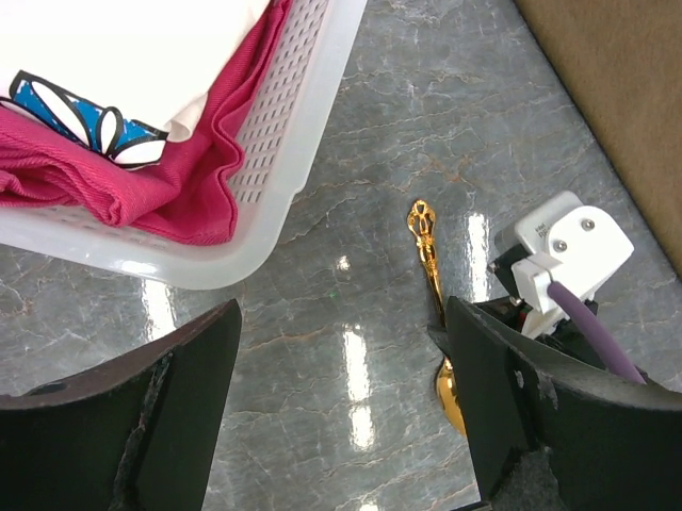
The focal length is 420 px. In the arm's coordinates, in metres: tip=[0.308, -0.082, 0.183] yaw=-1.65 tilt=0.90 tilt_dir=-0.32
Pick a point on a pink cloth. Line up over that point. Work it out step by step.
Pink cloth: at (178, 199)
Going straight down, the gripper lands at: (279, 278)
Error right in the picture ≈ -0.066 m
Error up in the picture ≈ 0.052 m
Picture right, in the arm's axes = (cos(yaw), sin(yaw)) = (cos(-1.65), sin(-1.65)) = (-0.079, -0.997)
Picture up, in the arm's axes = (-sin(yaw), cos(yaw)) = (0.997, -0.079)
Move = error right · picture right + error up · picture up = -0.066 · (-0.079, -0.997) + 0.052 · (0.997, -0.079) = (0.057, 0.062) m
New position = tip + move = (0.308, -0.082) + (0.057, 0.062) = (0.365, -0.020) m
Length of the move = √(0.057² + 0.062²) = 0.084 m
Lined up before the move (within 0.02 m)? 0.084 ≥ 0.02, so no
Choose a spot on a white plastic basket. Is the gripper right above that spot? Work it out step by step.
White plastic basket: at (280, 133)
Going straight down, the gripper lands at: (279, 278)
Error right in the picture ≈ -0.011 m
Error up in the picture ≈ 0.082 m
Picture right, in the arm's axes = (cos(yaw), sin(yaw)) = (cos(-1.65), sin(-1.65)) = (-0.079, -0.997)
Picture up, in the arm's axes = (-sin(yaw), cos(yaw)) = (0.997, -0.079)
Move = error right · picture right + error up · picture up = -0.011 · (-0.079, -0.997) + 0.082 · (0.997, -0.079) = (0.083, 0.004) m
New position = tip + move = (0.308, -0.082) + (0.083, 0.004) = (0.391, -0.078) m
Length of the move = √(0.083² + 0.004²) = 0.083 m
Lined up (within 0.02 m)? 0.083 ≥ 0.02, so no
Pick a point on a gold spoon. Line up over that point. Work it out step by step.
Gold spoon: at (422, 217)
Going straight down, the gripper lands at: (279, 278)
Error right in the picture ≈ 0.118 m
Error up in the picture ≈ 0.047 m
Picture right, in the arm's axes = (cos(yaw), sin(yaw)) = (cos(-1.65), sin(-1.65)) = (-0.079, -0.997)
Picture up, in the arm's axes = (-sin(yaw), cos(yaw)) = (0.997, -0.079)
Move = error right · picture right + error up · picture up = 0.118 · (-0.079, -0.997) + 0.047 · (0.997, -0.079) = (0.038, -0.121) m
New position = tip + move = (0.308, -0.082) + (0.038, -0.121) = (0.346, -0.203) m
Length of the move = √(0.038² + (-0.121)²) = 0.127 m
Lined up before the move (within 0.02 m)? 0.127 ≥ 0.02, so no
